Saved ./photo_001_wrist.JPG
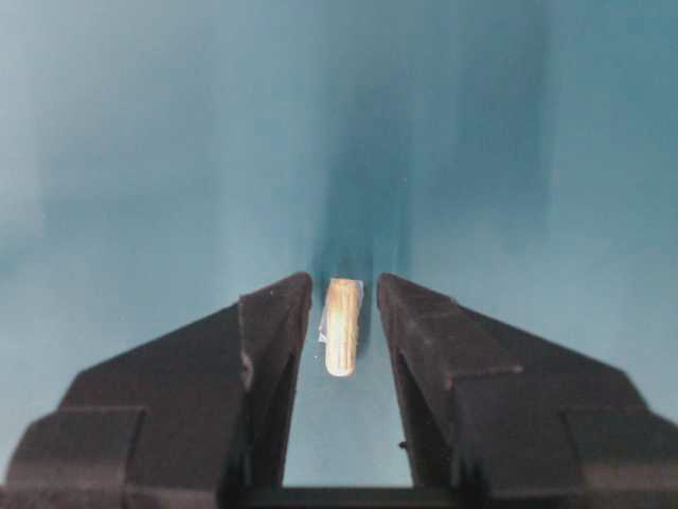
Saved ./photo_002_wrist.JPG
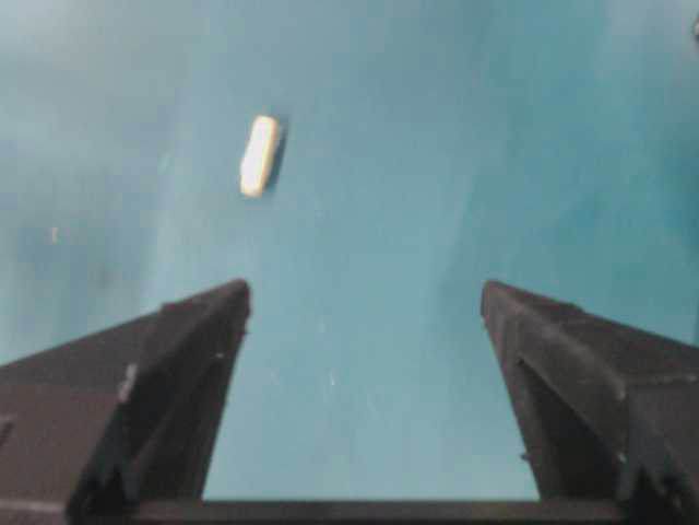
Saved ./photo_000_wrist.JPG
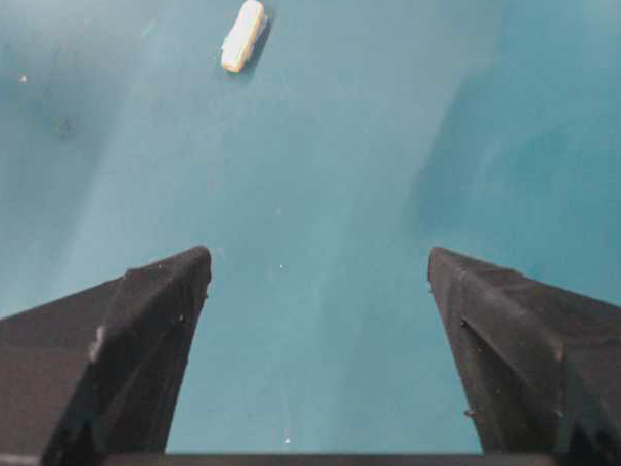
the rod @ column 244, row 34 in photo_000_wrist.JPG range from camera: 24 centimetres.
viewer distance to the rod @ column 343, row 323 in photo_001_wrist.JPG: 17 centimetres.
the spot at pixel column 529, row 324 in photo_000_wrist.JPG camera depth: 10 centimetres.
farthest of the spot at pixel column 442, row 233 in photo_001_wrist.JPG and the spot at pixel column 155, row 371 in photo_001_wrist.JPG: The spot at pixel column 442, row 233 in photo_001_wrist.JPG.
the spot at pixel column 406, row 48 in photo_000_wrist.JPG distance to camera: 26 centimetres.
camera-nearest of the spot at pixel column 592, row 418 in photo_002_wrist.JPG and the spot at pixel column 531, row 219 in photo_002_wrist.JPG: The spot at pixel column 592, row 418 in photo_002_wrist.JPG.
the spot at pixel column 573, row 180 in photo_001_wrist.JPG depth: 18 centimetres.
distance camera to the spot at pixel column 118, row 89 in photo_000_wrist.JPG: 25 centimetres.
